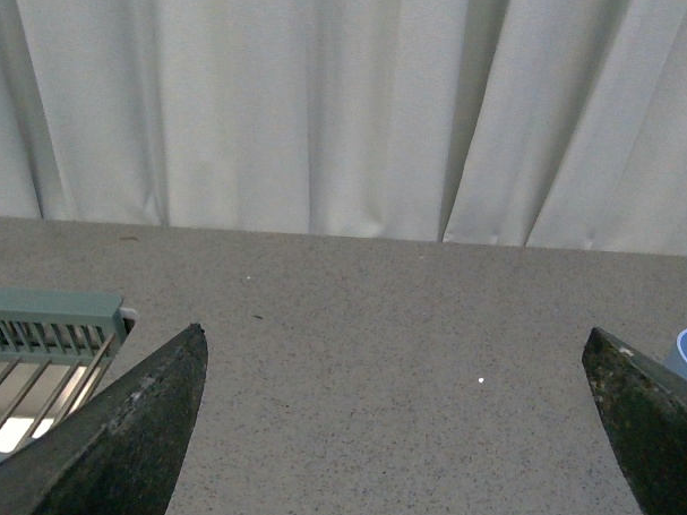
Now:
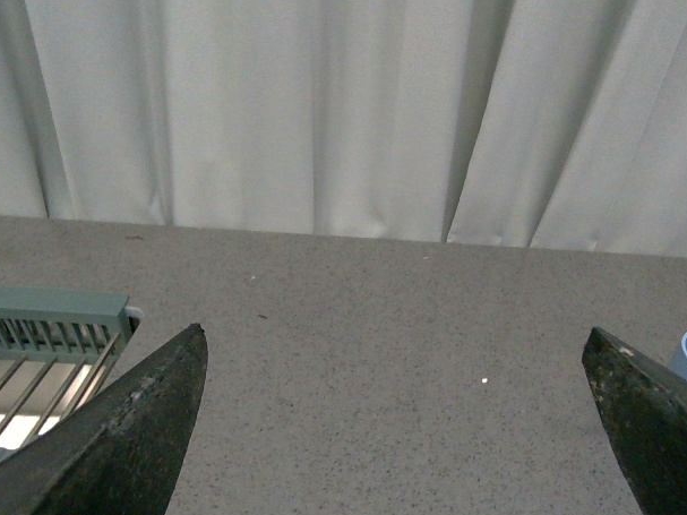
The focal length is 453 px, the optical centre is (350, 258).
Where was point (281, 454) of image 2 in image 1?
[276, 455]
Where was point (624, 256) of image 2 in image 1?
[620, 254]
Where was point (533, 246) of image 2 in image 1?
[529, 244]
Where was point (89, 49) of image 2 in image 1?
[82, 48]
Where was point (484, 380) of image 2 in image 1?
[481, 380]
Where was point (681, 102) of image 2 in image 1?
[677, 100]
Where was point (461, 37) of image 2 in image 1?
[456, 36]
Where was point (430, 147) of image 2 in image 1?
[426, 146]
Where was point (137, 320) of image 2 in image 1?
[132, 322]
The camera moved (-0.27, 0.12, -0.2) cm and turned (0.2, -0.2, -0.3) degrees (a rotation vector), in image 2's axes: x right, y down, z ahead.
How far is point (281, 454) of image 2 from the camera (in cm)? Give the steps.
In image 1: (276, 455)
Lens distortion: small
Corrected for the turn = (276, 455) rotated by (-0.2, 0.2, 0.3) degrees = (276, 456)
Shift in x = 276 - 281 = -5 px, too small to triangulate
Depth by eye ≈ 37.5 cm
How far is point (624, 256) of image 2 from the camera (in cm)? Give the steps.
In image 1: (620, 254)
Lens distortion: small
Corrected for the turn = (620, 254) rotated by (-0.2, 0.2, 0.3) degrees = (622, 257)
Shift in x = 622 - 624 = -2 px, too small to triangulate
Depth by eye ≈ 67.3 cm
